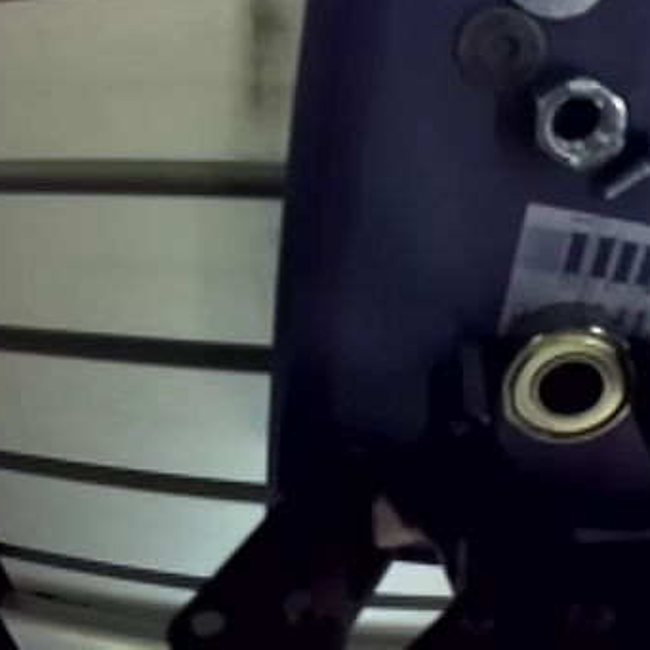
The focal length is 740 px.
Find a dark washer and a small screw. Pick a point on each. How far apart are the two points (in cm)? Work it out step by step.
Dark washer: at (500, 42), depth ≈ 14.2 cm
Small screw: at (633, 172), depth ≈ 15.1 cm
Gap in the image plane ≈ 3.8 cm
Depth gap = 15.1 - 14.2 = 0.9 cm
Straight-line distance = sqrt(gap in the image plane^2 + depth gap^2) = sqrt(3.8^2 + 0.9^2) = 3.9 cm
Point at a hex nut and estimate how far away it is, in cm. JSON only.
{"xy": [580, 121], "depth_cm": 14.5}
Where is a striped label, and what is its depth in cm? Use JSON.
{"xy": [614, 273], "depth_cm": 16.9}
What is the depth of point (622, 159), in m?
0.152
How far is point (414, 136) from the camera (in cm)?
15.4
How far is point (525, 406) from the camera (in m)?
0.175
